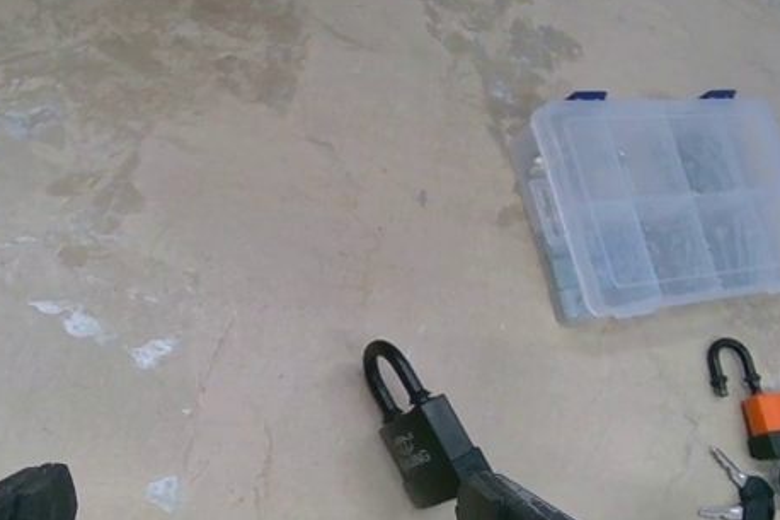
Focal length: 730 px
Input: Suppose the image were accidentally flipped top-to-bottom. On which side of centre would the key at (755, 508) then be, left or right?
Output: Right.
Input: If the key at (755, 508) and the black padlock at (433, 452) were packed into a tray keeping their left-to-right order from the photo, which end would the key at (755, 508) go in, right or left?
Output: Right.
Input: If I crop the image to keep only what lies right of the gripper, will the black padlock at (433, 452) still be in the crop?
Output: Yes.
